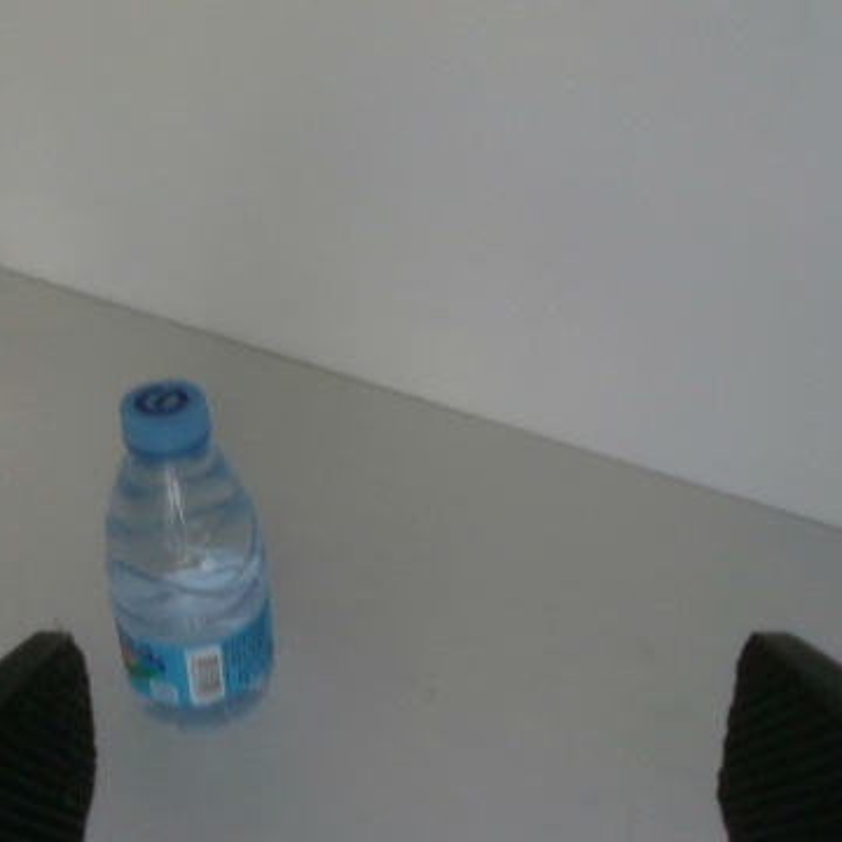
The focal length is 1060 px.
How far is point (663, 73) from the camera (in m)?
0.485
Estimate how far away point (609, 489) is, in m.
0.602
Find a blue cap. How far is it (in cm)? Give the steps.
Pixel: (164, 410)
Edge pixels: (122, 419), (209, 419)
Size in pixels = 209 − 122 = 87 px
Physical size ≈ 3.0 cm
Distance from the camera = focal length × physical size ÷ size in pixels = 1060 × 3.0 ÷ 87 = 36.6 cm
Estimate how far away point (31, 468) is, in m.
0.618
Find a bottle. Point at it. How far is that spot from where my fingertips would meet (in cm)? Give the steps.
Where the fingertips would meet: pixel (413, 702), depth ≈ 11.9 cm
Bottle: pixel (185, 562), depth ≈ 39.4 cm
Ahead = object depth − fingertip depth = 39.4 − 11.9 = 27.5 cm
Right of the fingertips ≈ -6.9 cm
Down from the fingertips ≈ 2.1 cm
Straight-line distance = √(ahead² + right² + down²) = √(27.5² + (-6.9)² + 2.1²) = 28.4 cm
